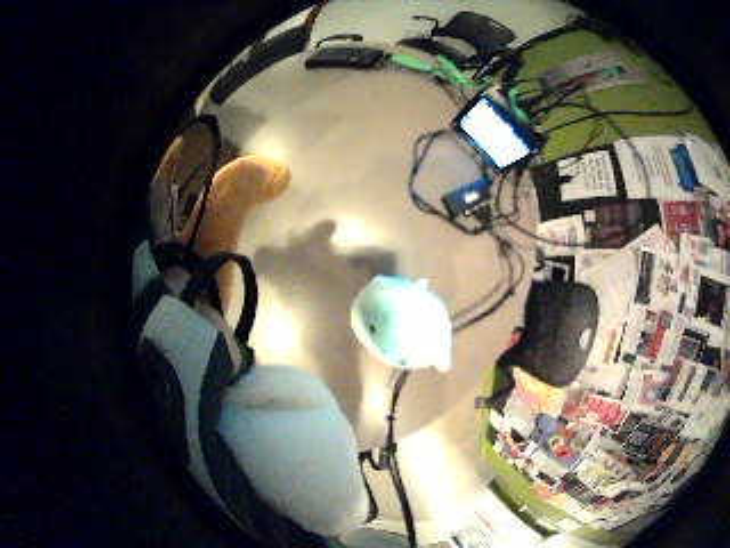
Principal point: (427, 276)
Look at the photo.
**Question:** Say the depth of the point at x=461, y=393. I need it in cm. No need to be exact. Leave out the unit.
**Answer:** 30

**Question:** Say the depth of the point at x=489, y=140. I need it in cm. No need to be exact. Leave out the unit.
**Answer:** 23

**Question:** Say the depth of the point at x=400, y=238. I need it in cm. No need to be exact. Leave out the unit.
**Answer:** 24

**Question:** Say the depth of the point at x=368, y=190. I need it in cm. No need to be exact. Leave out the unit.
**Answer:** 22

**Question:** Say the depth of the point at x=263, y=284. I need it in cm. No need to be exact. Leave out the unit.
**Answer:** 17

